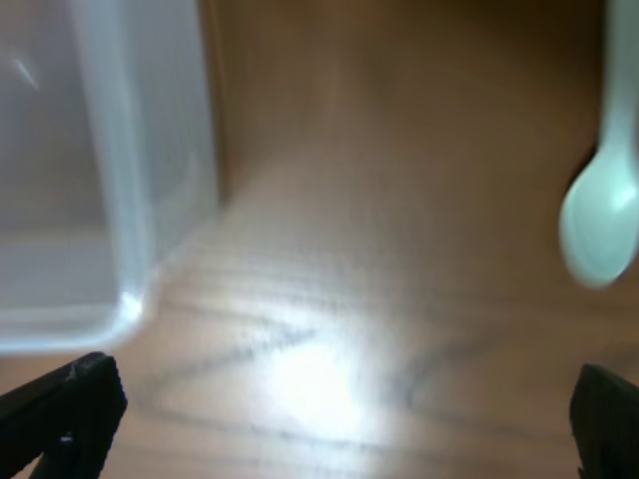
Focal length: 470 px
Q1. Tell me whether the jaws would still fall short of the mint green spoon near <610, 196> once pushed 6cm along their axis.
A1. Yes

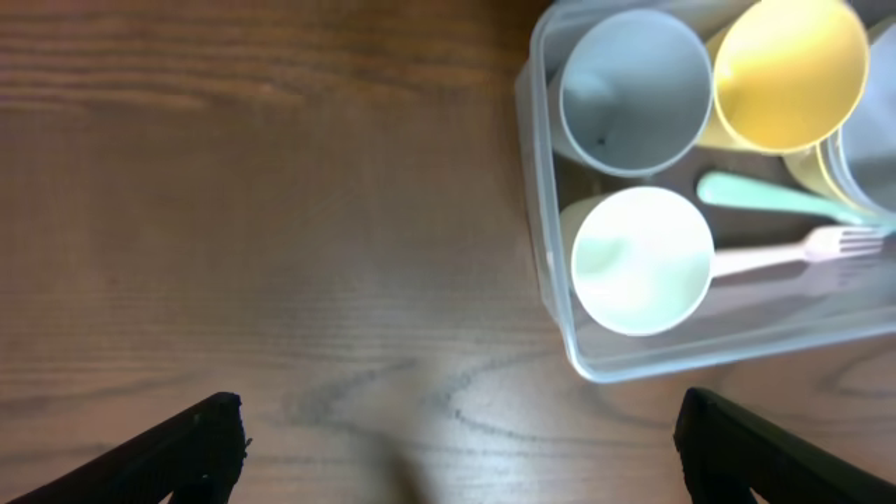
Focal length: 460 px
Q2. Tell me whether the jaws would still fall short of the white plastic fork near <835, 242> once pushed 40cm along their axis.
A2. No

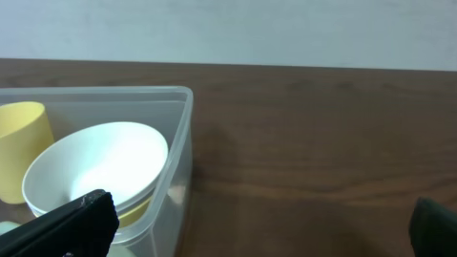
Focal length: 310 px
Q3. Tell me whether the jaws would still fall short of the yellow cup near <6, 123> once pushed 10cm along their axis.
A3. Yes

